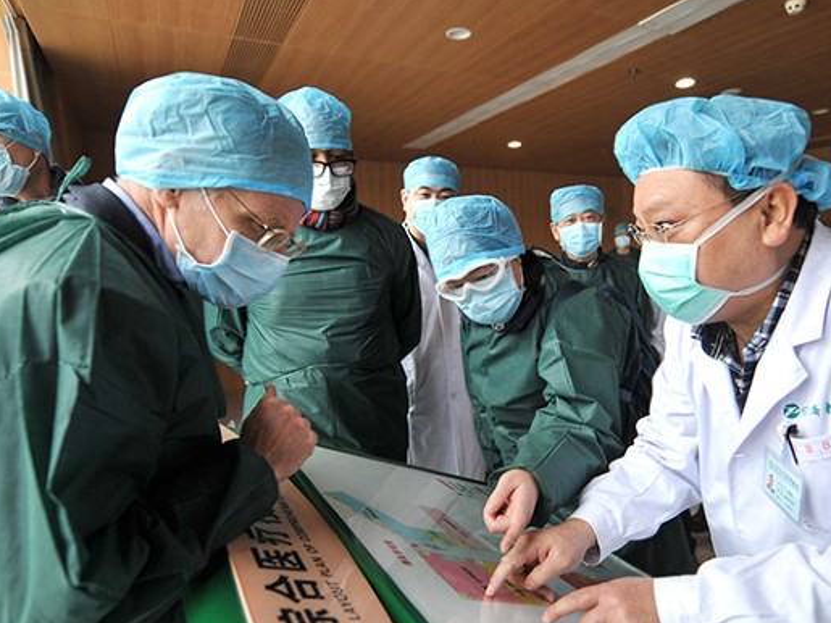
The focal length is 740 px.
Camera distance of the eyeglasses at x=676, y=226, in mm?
The distance from the camera to the eyeglasses at x=676, y=226 is 850 mm.
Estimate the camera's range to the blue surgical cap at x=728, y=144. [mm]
The distance from the camera to the blue surgical cap at x=728, y=144 comes out to 789 mm.
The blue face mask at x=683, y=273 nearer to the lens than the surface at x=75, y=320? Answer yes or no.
No.
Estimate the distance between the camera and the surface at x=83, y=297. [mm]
In this image, the depth of the surface at x=83, y=297 is roughly 594 mm.
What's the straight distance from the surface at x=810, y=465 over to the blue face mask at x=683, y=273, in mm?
The direct distance between the surface at x=810, y=465 and the blue face mask at x=683, y=273 works out to 249 mm.
